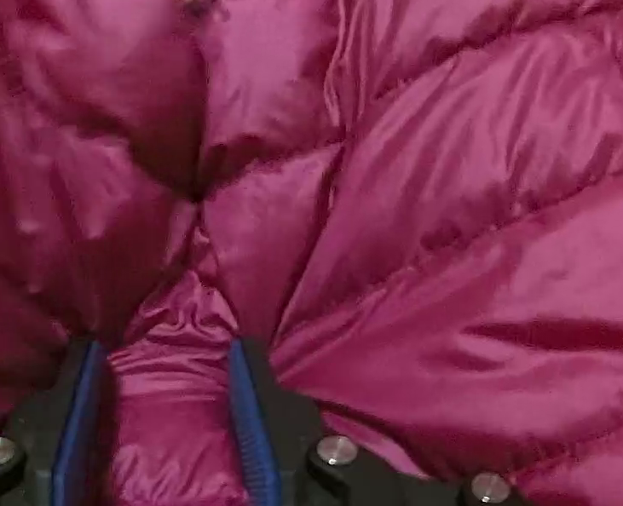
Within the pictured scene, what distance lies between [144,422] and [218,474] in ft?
0.079

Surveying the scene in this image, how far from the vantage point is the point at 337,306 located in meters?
0.116

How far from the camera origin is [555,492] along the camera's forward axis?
3.15 inches

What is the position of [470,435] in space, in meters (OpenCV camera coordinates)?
(0.030, 0.032, 0.089)

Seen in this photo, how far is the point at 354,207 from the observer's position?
121 mm

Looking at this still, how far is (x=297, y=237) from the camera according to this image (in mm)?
126

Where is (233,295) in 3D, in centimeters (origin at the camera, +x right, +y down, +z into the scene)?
(-1.8, 1.0, 12.5)

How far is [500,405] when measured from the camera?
3.54 inches

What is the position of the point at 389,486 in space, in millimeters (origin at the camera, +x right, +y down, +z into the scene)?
(13, 34, 73)

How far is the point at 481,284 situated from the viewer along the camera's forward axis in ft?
0.345

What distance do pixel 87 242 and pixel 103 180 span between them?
0.015 m

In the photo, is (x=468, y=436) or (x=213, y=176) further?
(x=213, y=176)

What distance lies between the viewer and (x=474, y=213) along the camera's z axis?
114mm

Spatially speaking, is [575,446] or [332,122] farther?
[332,122]

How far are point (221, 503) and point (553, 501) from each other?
2.47 inches

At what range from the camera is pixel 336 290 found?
116mm

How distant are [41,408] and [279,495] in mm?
44

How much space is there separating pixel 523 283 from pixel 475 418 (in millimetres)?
29

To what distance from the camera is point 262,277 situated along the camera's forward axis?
0.125 meters

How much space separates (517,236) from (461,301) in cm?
2.1

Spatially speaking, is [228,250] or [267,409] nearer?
[267,409]
